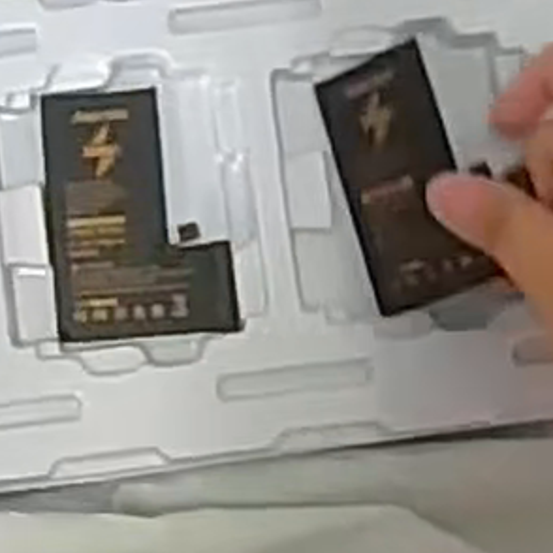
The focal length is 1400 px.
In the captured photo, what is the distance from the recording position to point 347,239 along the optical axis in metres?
0.455

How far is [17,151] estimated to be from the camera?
44.8 cm

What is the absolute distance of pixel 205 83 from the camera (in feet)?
1.490

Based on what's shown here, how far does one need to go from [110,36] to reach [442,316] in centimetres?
14.0

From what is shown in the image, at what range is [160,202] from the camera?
45.4 centimetres

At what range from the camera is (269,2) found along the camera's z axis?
45.8 centimetres

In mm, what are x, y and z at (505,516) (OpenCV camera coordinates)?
(70, 74, 442)

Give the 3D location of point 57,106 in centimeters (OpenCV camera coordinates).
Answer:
(-7.1, -5.5, 45.1)

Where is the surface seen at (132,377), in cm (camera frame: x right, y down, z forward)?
(-4.6, 3.2, 44.0)

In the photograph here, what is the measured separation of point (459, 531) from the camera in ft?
1.452

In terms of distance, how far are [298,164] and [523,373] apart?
9.8cm

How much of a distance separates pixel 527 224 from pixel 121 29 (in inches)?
5.81

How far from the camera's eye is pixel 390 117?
45.1cm

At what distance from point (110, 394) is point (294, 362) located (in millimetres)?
59

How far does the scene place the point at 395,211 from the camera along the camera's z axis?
44.4cm

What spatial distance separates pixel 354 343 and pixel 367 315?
0.40 inches

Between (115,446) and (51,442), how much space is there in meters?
0.020

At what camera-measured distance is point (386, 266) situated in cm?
44.6
